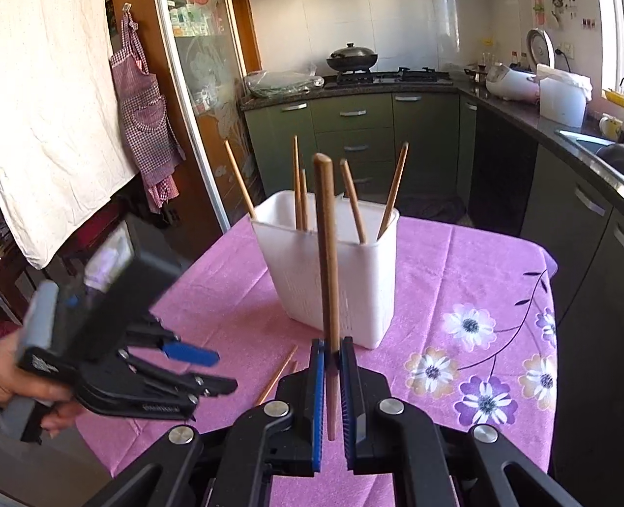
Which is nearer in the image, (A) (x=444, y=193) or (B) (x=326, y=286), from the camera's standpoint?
(B) (x=326, y=286)

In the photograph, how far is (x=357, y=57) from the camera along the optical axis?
1.532 metres

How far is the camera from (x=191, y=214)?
1.542 metres

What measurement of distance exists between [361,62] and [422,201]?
0.986 metres

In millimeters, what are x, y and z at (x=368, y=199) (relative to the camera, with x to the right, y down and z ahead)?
(370, -360, 1980)

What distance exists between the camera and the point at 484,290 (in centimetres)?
37.2

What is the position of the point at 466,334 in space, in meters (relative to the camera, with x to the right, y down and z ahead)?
(0.188, 0.096, 0.324)

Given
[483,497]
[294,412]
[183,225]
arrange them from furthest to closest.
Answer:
[183,225], [294,412], [483,497]

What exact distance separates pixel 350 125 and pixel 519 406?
5.561 feet

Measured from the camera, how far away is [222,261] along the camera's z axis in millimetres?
529

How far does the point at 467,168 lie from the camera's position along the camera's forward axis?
151.9 centimetres

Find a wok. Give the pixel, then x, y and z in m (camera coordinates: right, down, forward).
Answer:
[352, 58], at (0.223, -1.173, 1.530)

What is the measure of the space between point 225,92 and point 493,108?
137.9 cm

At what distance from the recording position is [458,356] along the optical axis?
11.98 inches

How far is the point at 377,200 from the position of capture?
197.5 centimetres

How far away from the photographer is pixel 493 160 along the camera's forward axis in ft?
3.715

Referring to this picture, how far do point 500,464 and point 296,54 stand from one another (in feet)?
7.724

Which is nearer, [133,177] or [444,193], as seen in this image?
[133,177]
